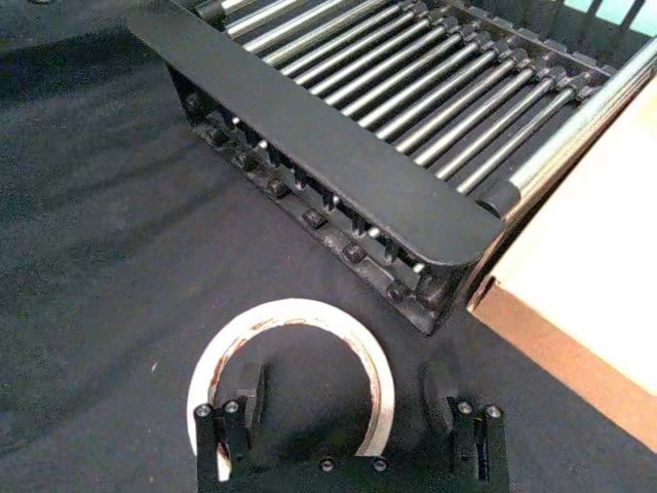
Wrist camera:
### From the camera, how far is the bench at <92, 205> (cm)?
25.3 centimetres

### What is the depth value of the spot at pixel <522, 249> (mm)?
184 millimetres

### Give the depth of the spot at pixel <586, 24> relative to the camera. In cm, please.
27.2 centimetres

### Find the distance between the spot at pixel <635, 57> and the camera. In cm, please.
19.6 centimetres

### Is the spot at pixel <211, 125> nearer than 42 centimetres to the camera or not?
Yes

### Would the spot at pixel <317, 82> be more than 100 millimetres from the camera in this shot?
Yes

